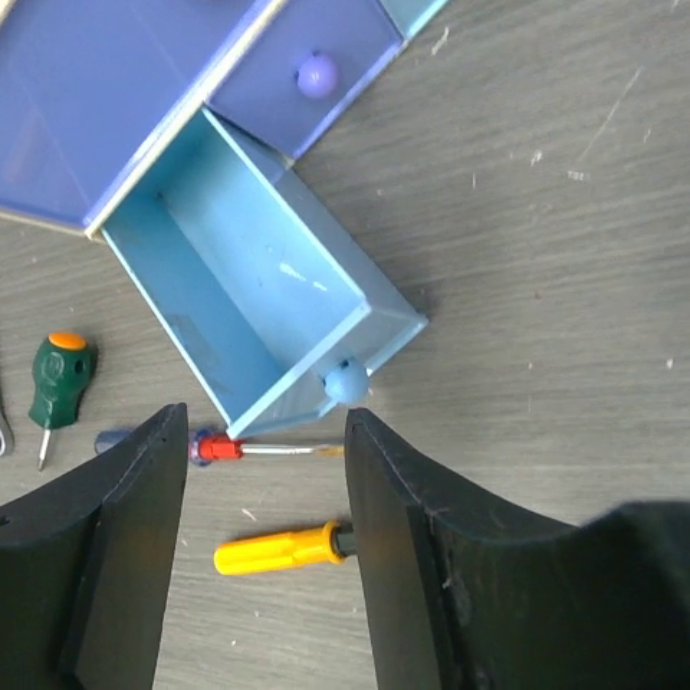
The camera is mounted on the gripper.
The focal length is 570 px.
Question: how far do the fingers have to go forward to get to the blue drawer seen at (x=275, y=308)
[a] 12.2 centimeters [b] 6.8 centimeters
Answer: [a] 12.2 centimeters

Question: Relative to my fingertips, how far to the side is the orange plastic-handled screwdriver seen at (x=324, y=545)?
[a] left by 2.6 centimeters [b] right by 2.6 centimeters
Answer: [b] right by 2.6 centimeters

Question: Forward distance along the gripper's axis, fingertips to the orange plastic-handled screwdriver seen at (x=324, y=545)?
Answer: 1.6 centimeters

